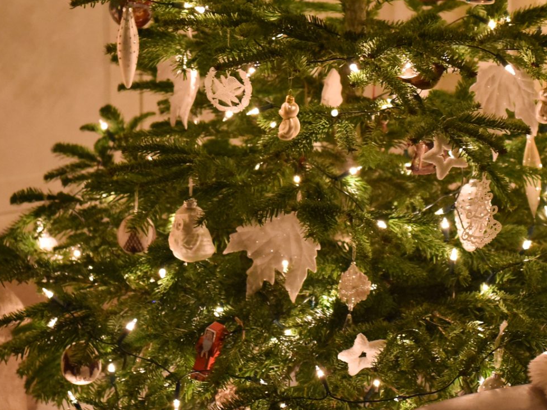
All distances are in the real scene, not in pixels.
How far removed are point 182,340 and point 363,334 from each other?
288 mm

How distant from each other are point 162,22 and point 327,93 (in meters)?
0.28

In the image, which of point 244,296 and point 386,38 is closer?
point 386,38

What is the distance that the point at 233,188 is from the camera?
146 cm

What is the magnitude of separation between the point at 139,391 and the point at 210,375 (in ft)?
0.70

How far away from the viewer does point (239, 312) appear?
5.32 feet

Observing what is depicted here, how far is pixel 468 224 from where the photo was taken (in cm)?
150

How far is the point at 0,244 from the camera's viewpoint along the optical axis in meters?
1.72

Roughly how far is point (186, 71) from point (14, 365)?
789mm

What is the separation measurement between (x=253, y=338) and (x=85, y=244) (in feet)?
1.43

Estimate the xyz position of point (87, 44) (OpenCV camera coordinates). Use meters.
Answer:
(-0.53, -0.46, 2.88)

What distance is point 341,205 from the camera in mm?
1514

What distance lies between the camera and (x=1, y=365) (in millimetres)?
2001

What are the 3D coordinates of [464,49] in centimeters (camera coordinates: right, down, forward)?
(28, -23, 148)

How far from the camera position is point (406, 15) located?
343 cm

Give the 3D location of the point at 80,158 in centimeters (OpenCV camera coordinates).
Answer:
(-35, -8, 184)

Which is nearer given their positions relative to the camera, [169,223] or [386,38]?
[386,38]

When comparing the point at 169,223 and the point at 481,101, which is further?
the point at 169,223

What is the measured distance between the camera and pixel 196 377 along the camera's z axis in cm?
155

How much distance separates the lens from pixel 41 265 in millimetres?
1663

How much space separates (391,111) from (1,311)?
92 centimetres
